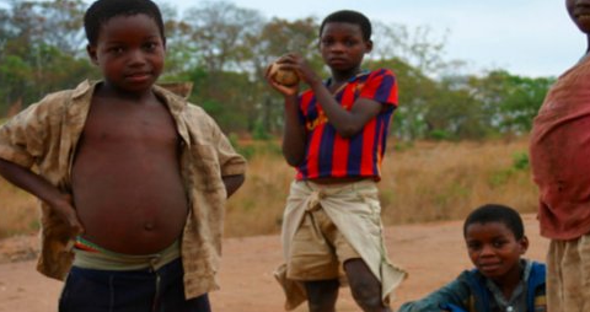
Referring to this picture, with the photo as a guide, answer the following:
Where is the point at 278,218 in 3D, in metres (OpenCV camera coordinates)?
(-0.21, 0.78, 12.27)

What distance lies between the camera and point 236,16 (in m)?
35.5

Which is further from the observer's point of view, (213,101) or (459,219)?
(213,101)

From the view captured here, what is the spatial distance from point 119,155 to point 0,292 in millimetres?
5395

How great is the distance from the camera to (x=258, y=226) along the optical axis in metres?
12.1

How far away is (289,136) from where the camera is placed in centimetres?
414

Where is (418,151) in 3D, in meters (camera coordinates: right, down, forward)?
(2.90, -0.10, 22.90)

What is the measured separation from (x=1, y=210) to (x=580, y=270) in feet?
36.6

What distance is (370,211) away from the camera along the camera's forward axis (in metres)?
4.06

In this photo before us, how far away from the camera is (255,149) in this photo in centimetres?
2065

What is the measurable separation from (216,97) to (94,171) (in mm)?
27847

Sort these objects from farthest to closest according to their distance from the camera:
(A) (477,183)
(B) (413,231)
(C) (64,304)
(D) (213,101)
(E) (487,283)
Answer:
1. (D) (213,101)
2. (A) (477,183)
3. (B) (413,231)
4. (E) (487,283)
5. (C) (64,304)

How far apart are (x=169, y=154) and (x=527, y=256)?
227 inches

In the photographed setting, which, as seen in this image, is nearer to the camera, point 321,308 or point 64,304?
point 64,304

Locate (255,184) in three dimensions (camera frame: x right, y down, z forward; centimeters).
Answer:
(-59, 43, 1458)

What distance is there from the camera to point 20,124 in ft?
9.82

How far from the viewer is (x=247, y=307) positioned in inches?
276

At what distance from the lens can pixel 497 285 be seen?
3699 millimetres

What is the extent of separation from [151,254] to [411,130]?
31221 millimetres

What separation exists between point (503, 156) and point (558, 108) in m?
14.2

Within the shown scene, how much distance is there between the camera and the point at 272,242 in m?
10.7

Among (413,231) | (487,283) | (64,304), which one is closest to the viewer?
(64,304)

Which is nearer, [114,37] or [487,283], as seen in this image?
[114,37]
